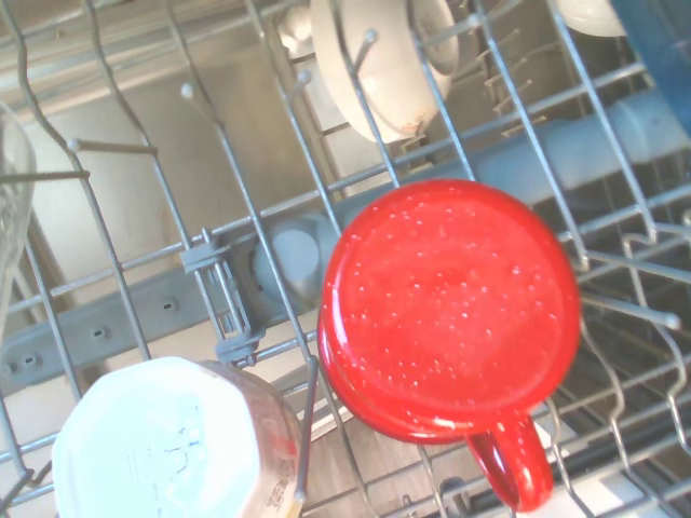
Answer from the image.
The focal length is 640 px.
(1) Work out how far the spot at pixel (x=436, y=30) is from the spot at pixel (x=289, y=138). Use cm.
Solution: 18.2 cm
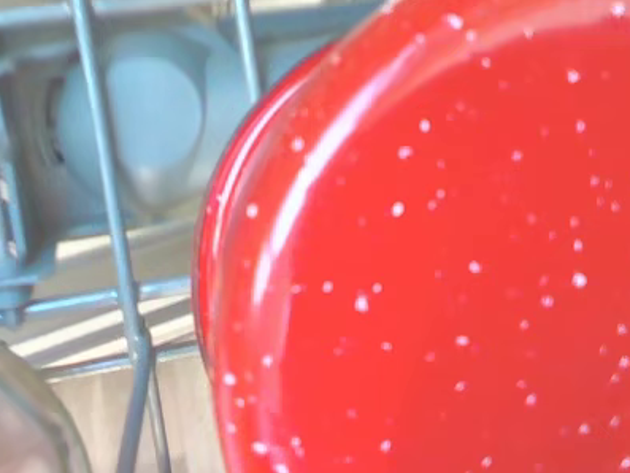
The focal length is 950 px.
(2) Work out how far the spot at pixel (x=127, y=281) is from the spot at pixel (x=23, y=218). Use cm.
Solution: 2.5 cm
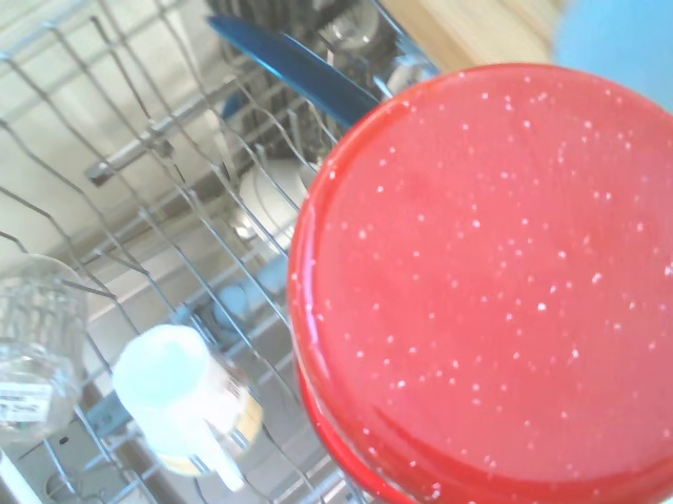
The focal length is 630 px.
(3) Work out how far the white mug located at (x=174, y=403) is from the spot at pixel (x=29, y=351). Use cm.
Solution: 9.1 cm
